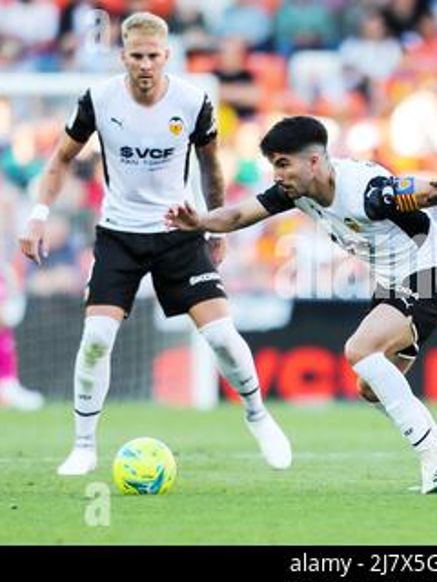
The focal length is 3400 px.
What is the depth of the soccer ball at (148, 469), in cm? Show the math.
Edges: (112, 466), (177, 465)
Physical span: about 32.9 cm
Span in pixels = sqrt((177 - 112)^2 + (466 - 465)^2) = 65 px
Distance = focal length * physical span / span in pixels = 3400 * 32.9 / 65 = 1720.9 cm
